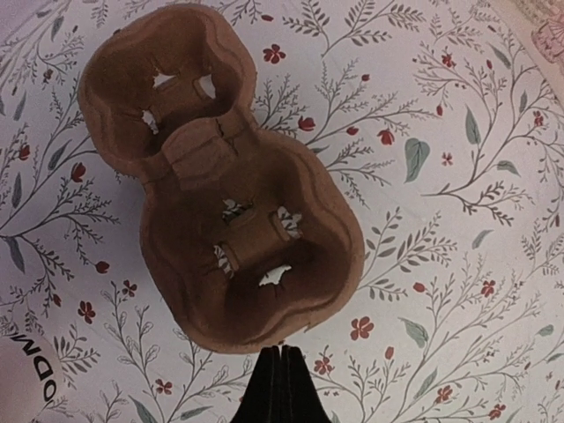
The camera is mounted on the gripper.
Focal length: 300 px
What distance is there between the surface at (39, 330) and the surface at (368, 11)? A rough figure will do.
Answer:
Close to 15 inches.
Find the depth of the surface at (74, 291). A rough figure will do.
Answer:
It's roughly 7 inches from the lens.
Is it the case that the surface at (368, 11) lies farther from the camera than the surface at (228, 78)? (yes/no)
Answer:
Yes
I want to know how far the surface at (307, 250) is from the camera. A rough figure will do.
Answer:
Around 7 inches.
